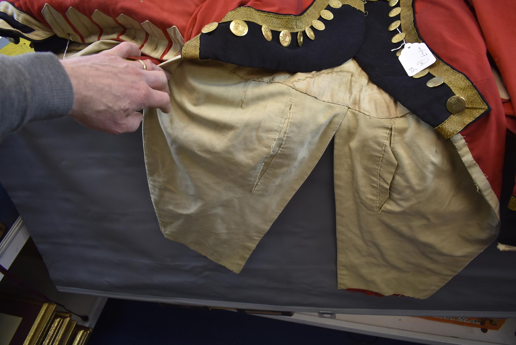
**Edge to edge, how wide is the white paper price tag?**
34mm

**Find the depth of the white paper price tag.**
516mm

